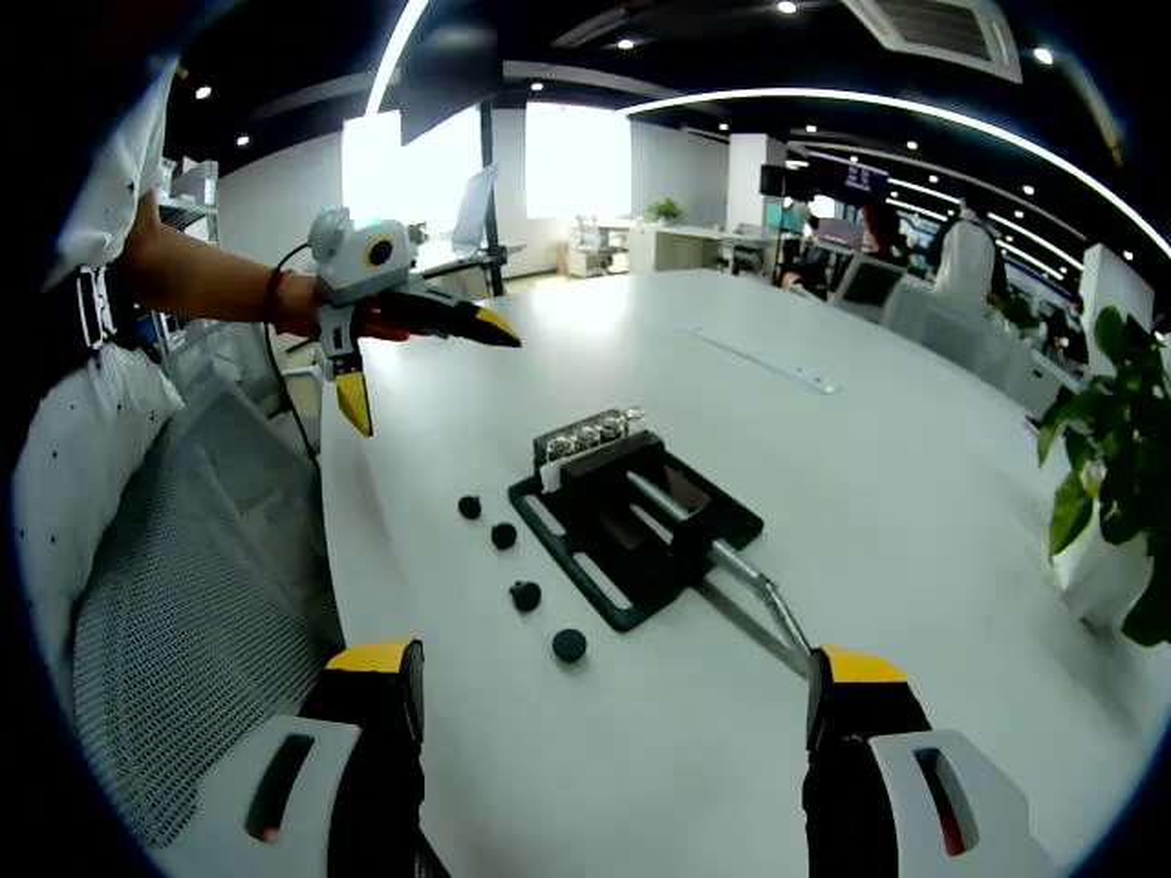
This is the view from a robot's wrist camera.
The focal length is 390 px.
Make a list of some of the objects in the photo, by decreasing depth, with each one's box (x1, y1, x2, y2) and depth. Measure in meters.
1. gray mesh chair: [575, 216, 624, 276]; 3.963 m
2. green potted plant: [648, 198, 682, 223]; 3.703 m
3. white desk: [628, 223, 776, 273]; 3.572 m
4. computer monitor: [818, 218, 864, 249]; 2.173 m
5. computer monitor: [452, 165, 498, 256]; 0.879 m
6. clear plastic ruler: [677, 327, 840, 395]; 0.547 m
7. white desk: [322, 271, 1171, 878]; 0.300 m
8. small black round cap: [457, 496, 481, 519]; 0.284 m
9. small black round cap: [490, 523, 518, 549]; 0.262 m
10. small black round cap: [510, 582, 542, 613]; 0.222 m
11. small black round cap: [553, 629, 587, 664]; 0.194 m

